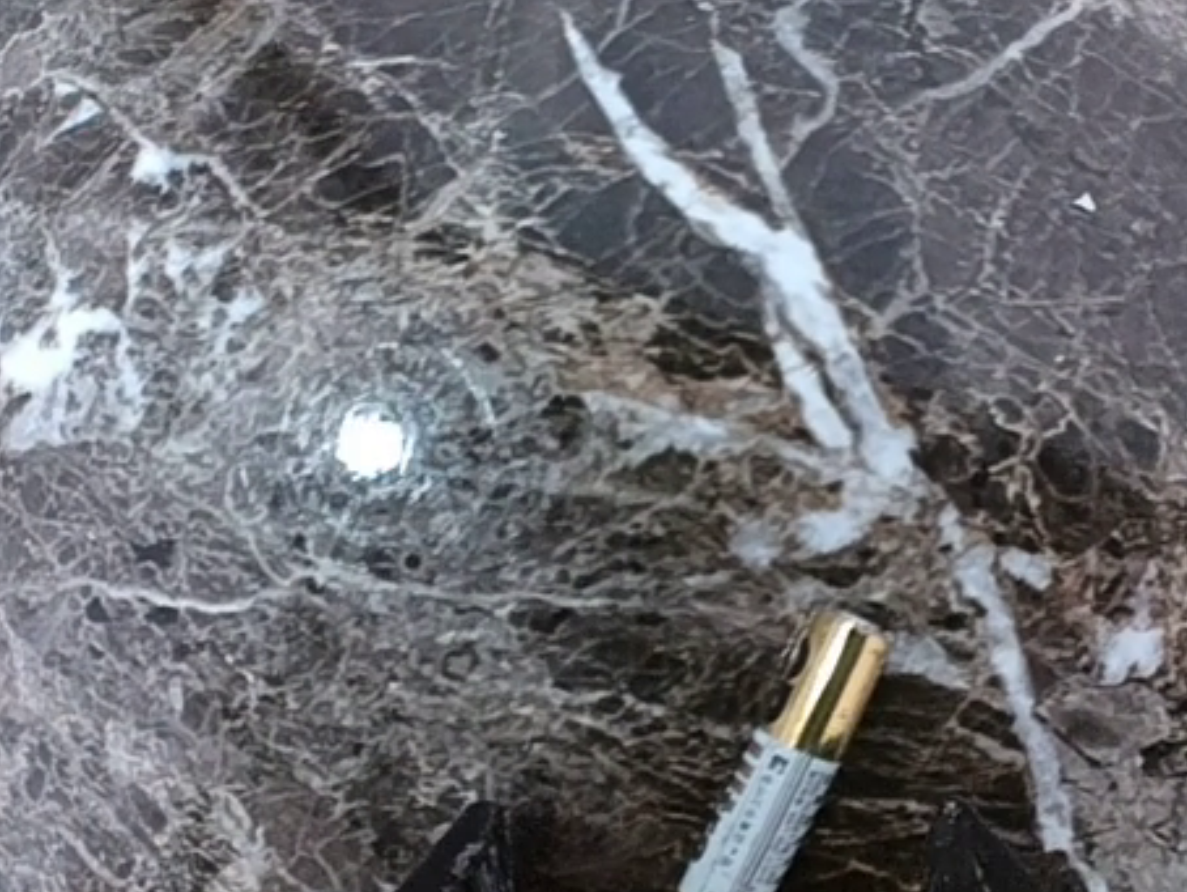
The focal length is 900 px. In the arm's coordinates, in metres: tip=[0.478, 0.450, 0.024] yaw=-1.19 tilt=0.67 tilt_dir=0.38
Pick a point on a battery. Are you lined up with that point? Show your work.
Battery: at (793, 759)
Spot straight below the gripper: (716, 844)
Gap right in the picture ≈ 0.009 m
Gap up in the picture ≈ 0.011 m
Picture right, in the arm's axes = (cos(yaw), sin(yaw)) = (cos(-1.19), sin(-1.19)) = (0.372, -0.928)
Picture up, in the arm's axes = (-sin(yaw), cos(yaw)) = (0.928, 0.372)
Move = gap right · picture right + gap up · picture up = 0.009 · (0.372, -0.928) + 0.011 · (0.928, 0.372) = (0.014, -0.004) m
Goal = tip + move = (0.478, 0.450) + (0.014, -0.004) = (0.492, 0.446) m
Distance to move = √(0.014² + (-0.004)²) = 0.015 m
Lined up (within 0.02 m)? 0.015 < 0.02, so yes
